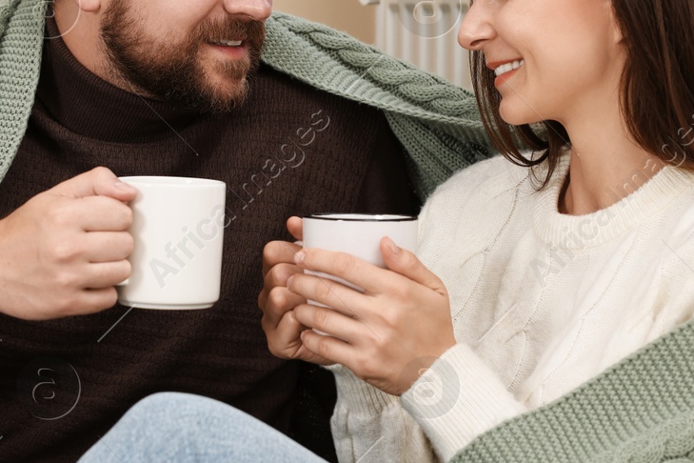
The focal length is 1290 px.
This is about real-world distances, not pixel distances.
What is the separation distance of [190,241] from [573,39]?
41cm

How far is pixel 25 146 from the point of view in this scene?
1.37 metres

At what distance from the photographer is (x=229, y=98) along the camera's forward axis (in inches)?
54.4

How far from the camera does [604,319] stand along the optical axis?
116 cm

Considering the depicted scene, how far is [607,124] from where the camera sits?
1242 mm

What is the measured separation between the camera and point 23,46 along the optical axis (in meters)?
1.37

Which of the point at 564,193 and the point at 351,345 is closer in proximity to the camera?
the point at 351,345

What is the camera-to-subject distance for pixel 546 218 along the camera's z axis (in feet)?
4.25

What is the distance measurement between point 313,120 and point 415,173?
5.6 inches

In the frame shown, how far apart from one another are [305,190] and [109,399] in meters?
0.31

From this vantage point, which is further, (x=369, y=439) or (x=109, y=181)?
(x=369, y=439)

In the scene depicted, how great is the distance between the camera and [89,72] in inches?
55.0

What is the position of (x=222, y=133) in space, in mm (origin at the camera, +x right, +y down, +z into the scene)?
(-139, -109, 1431)

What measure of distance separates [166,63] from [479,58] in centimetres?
33

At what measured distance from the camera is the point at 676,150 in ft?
3.90

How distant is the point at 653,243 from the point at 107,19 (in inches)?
24.5

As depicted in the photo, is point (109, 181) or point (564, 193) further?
point (564, 193)

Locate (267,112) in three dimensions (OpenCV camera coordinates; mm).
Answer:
(-90, -133, 1445)

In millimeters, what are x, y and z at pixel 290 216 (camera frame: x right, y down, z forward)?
(-61, -16, 1396)

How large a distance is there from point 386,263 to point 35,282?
0.30 m

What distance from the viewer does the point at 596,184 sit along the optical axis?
1.26 metres
